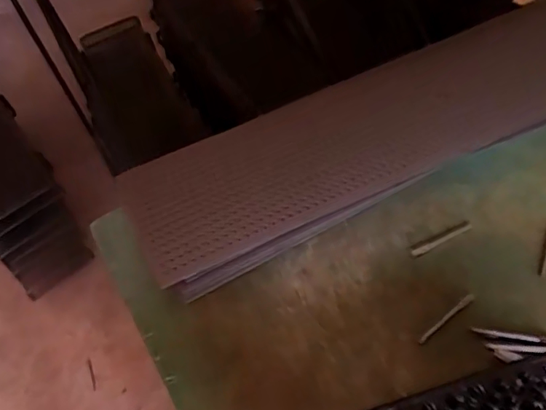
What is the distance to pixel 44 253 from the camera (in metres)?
1.065

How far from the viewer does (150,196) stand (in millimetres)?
550

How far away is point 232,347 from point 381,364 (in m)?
0.124

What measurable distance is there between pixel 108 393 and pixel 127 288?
25.90 inches

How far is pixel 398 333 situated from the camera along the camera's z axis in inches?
18.58

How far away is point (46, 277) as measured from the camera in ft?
3.608

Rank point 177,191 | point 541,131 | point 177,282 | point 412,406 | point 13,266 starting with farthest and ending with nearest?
point 13,266, point 541,131, point 177,191, point 177,282, point 412,406

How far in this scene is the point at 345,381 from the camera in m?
0.450

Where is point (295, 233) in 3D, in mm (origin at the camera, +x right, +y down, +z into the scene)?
(20, 26, 503)

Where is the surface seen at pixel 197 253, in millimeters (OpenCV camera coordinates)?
(-67, 43, 492)

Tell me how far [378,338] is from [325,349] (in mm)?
46

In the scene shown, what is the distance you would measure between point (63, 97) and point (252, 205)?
1.316m

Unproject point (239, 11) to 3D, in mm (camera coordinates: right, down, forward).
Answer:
(-77, -438, 1242)

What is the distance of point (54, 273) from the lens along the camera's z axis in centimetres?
109.7

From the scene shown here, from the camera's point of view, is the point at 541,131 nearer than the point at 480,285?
No

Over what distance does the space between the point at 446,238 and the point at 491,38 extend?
0.858 ft

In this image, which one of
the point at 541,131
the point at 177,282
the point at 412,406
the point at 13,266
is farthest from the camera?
the point at 13,266

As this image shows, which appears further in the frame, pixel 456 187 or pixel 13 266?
pixel 13 266

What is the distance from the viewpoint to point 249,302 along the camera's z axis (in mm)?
492

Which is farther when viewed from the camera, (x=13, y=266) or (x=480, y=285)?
(x=13, y=266)

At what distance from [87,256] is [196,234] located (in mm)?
688

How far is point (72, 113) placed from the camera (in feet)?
5.275

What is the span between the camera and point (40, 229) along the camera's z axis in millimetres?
1025
